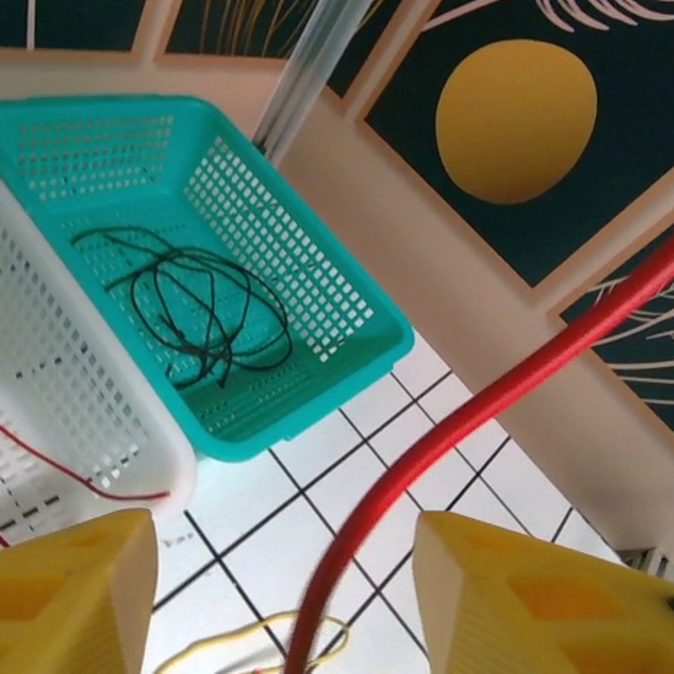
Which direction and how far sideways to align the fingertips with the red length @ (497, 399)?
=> 2.5 cm right
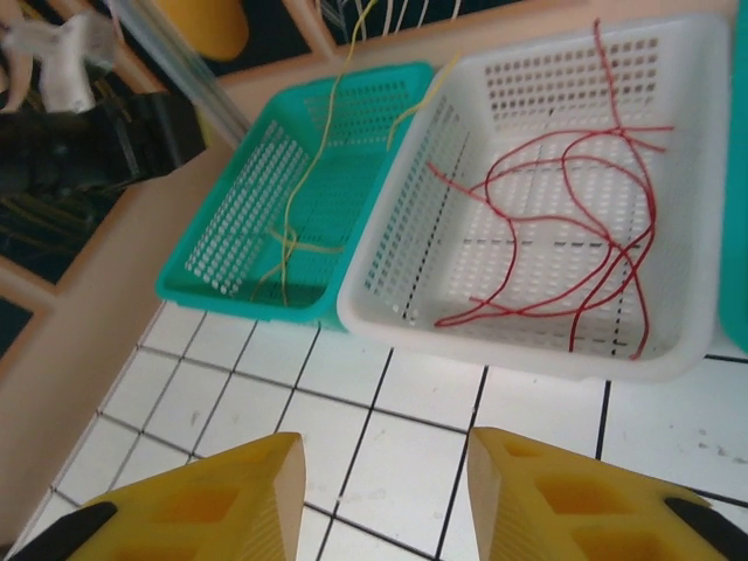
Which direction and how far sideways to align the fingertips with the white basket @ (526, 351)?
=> 9.6 cm right
